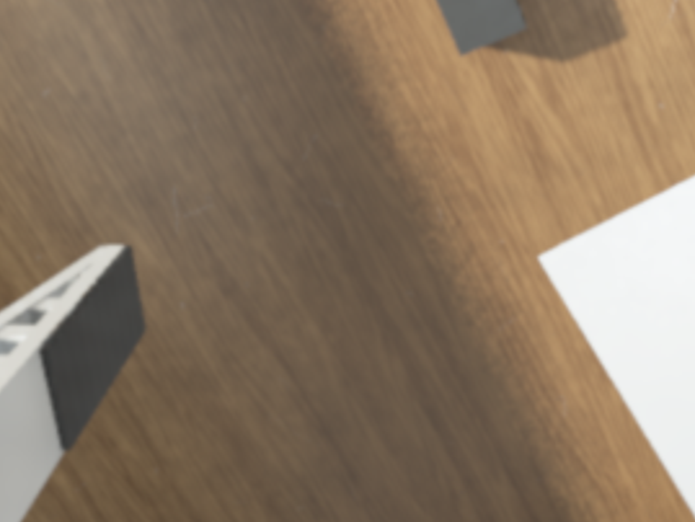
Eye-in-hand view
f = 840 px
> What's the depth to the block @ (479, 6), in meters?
0.347 meters
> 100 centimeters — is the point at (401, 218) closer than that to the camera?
Yes
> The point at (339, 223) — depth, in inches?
17.2 inches
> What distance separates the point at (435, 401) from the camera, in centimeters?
47.1 centimeters
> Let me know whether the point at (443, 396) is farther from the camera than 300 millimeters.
Yes
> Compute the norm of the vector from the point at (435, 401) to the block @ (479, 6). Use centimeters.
22.3 centimeters
